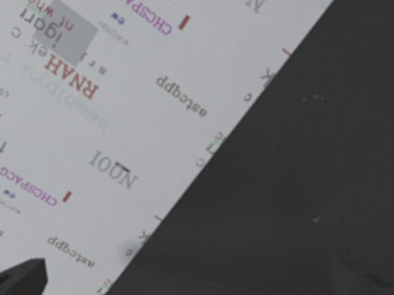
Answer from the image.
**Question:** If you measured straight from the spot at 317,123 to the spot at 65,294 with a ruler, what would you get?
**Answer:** Approx. 11.2 cm

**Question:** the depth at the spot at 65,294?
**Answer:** Approx. 12.9 cm

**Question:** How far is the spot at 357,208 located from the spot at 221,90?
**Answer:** Approx. 6.5 cm

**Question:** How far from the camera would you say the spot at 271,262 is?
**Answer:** Approx. 12.9 cm

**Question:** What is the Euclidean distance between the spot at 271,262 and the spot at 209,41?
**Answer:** Approx. 8.2 cm

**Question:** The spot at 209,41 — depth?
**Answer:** Approx. 11.0 cm

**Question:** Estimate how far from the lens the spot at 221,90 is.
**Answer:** Approx. 11.4 cm

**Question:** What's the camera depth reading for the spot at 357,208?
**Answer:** Approx. 12.5 cm

